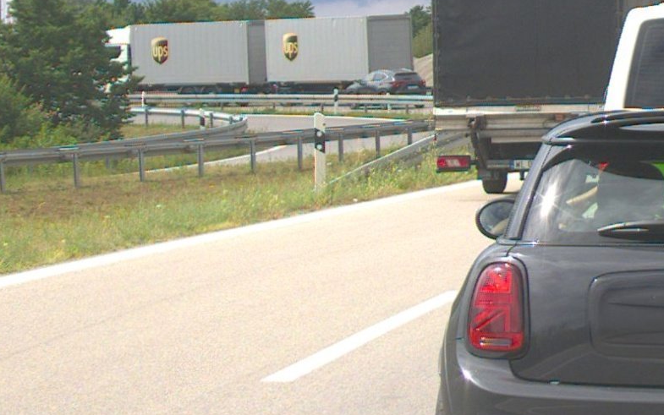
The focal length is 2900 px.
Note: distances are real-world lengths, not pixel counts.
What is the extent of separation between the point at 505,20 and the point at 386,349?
59.7 feet

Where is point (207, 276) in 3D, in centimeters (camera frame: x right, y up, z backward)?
(-96, -53, -2244)

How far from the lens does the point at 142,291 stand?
68.1ft

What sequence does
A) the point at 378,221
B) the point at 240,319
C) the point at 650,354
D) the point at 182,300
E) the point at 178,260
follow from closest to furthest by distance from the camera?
the point at 650,354, the point at 240,319, the point at 182,300, the point at 178,260, the point at 378,221

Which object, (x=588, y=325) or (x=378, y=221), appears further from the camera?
(x=378, y=221)

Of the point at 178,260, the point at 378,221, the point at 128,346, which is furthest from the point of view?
the point at 378,221

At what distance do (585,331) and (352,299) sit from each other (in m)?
11.1

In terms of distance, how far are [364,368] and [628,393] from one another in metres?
6.63

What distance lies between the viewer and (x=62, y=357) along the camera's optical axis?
635 inches

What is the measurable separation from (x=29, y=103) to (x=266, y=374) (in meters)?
65.5

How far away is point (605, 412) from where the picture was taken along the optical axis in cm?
870

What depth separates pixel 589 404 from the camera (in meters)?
8.74

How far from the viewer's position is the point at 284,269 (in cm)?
2321

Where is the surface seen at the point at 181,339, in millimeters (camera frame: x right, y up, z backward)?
(-885, -774, -17171)

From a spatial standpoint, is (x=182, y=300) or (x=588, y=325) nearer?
(x=588, y=325)

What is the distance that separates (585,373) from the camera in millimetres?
8774

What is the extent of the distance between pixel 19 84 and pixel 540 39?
156ft

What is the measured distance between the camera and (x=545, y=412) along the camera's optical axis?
876 centimetres

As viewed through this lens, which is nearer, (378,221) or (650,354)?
(650,354)

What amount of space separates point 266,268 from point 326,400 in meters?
9.50

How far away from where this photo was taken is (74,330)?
17.8m

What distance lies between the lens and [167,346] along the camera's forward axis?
1658 centimetres

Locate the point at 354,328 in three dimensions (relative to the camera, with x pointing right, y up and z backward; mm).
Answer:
(138, -733, -17749)
